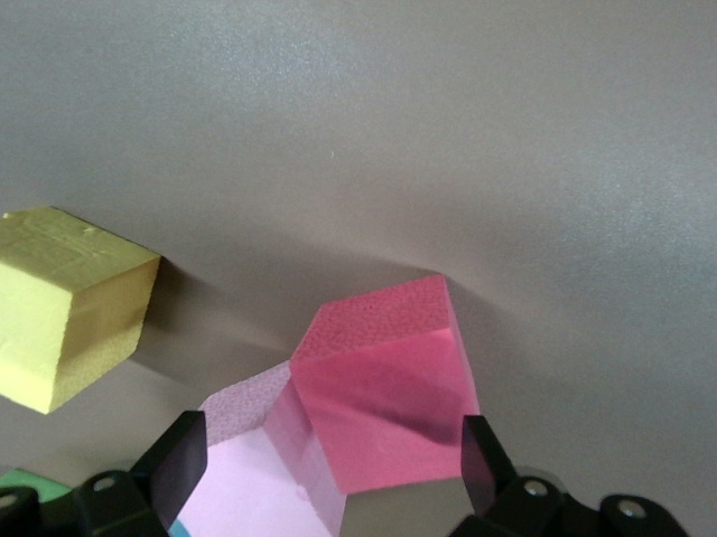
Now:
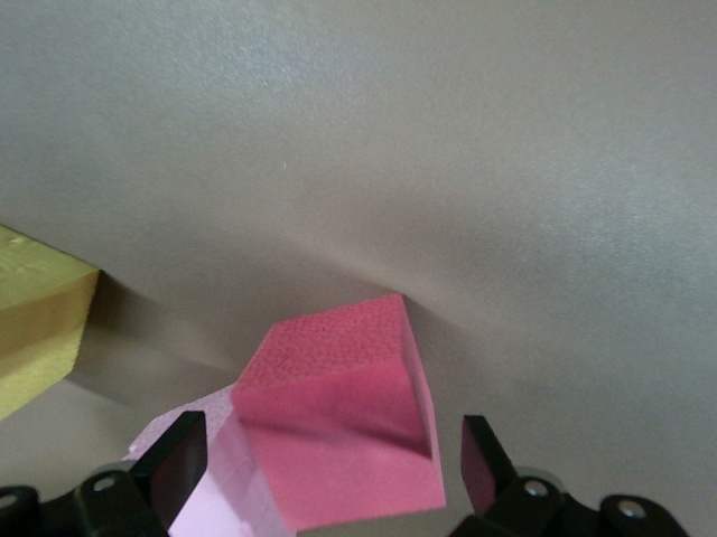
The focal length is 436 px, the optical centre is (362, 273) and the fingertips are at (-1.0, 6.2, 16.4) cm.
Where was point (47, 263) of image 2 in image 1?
[116, 250]
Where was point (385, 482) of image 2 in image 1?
[433, 448]
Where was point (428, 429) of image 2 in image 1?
[472, 399]
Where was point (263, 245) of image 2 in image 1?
[312, 230]
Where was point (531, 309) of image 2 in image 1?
[570, 288]
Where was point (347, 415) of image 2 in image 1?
[397, 381]
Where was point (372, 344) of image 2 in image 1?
[420, 317]
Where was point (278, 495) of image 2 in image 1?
[332, 459]
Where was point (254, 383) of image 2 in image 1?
[311, 353]
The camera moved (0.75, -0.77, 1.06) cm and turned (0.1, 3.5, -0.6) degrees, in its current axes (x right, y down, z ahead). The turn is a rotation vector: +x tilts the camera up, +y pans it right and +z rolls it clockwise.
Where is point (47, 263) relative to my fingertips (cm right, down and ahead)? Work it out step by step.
In image 1: (116, 250)
Lens distortion: small
Corrected for the turn = (116, 250) rotated by (-0.1, -3.5, 0.6) degrees = (80, 247)
Disparity in x = 80 - 47 = 33 px
Pixels from centre = 80 - 362 = -282 px
Depth = (focal length * move right - pixels from centre * move ahead) / disparity = (436 * 0.75 - (-282) * 1.06) / 33 = (327 - (-298.92)) / 33 = 625.92 / 33 = 19.0 cm
Right of the camera ≈ -13.9 cm
Down from the camera ≈ -0.4 cm
Offset = (right, down, depth) - fingertips = (-13.9, -0.4, 19.0) - (-1.0, 6.2, 16.4) = (-12.9, -6.6, 2.6) cm
Would the fingertips close on that exact spot? no
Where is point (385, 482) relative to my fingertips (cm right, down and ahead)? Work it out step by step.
In image 1: (433, 448)
Lens distortion: small
Corrected for the turn = (433, 448) rotated by (-0.1, -3.5, 0.6) degrees = (404, 448)
Disparity in y = 448 - 482 = -34 px
Pixels from centre = 448 - 273 = 175 px
Depth = (focal length * move down - pixels from centre * move ahead) / disparity = (436 * (-0.77) - 175 * 1.06) / (-34) = (-335.72 - 185.5) / (-34) = -521.22 / (-34) = 15.3 cm
Right of the camera = (x - centre x) * depth / focal length = (385 - 362) * 15.3 / 436 = 0.8 cm
Down from the camera = (y - centre y) * depth / focal length = (482 - 273) * 15.3 / 436 = 7.3 cm
Offset = (right, down, depth) - fingertips = (0.8, 7.3, 15.3) - (-1.0, 6.2, 16.4) = (1.8, 1.1, -1.1) cm
Would the fingertips close on that exact spot? maybe
